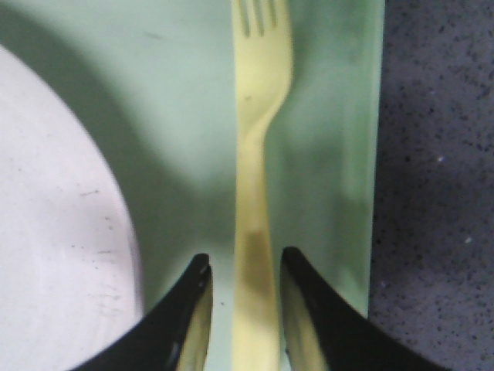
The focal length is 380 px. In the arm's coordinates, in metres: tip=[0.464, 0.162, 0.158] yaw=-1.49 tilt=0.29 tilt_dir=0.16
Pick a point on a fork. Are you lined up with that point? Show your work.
Fork: at (261, 21)
Going straight down, the gripper lands at: (255, 259)
Offset right in the image ≈ 0.005 m
Offset up in the image ≈ 0.087 m
Image right, in the arm's axes = (cos(yaw), sin(yaw)) = (cos(-1.49), sin(-1.49)) = (0.081, -0.997)
Image up, in the arm's axes = (-sin(yaw), cos(yaw)) = (0.997, 0.081)
Move = offset right × image right + offset up × image up = 0.005 × (0.081, -0.997) + 0.087 × (0.997, 0.081) = (0.087, 0.002) m
Goal = tip + move = (0.464, 0.162) + (0.087, 0.002) = (0.551, 0.164) m
Length of the move = √(0.087² + 0.002²) = 0.087 m
Lined up (within 0.02 m)? 0.087 ≥ 0.02, so no
